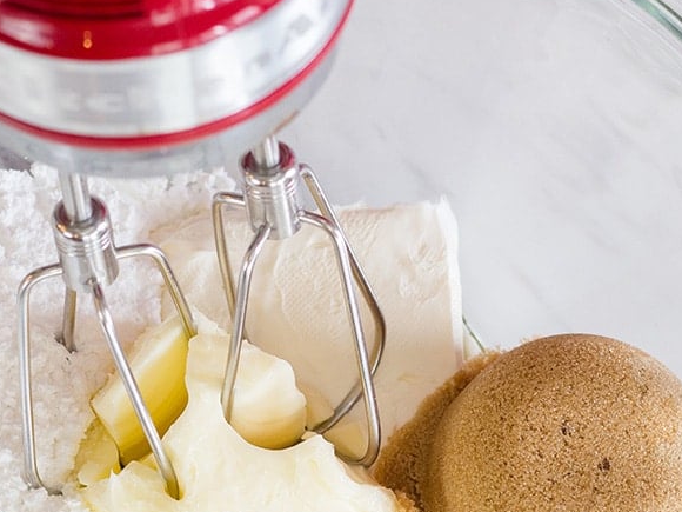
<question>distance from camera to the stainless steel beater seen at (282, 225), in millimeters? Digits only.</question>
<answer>332</answer>
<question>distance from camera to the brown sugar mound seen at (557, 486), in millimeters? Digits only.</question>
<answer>370</answer>
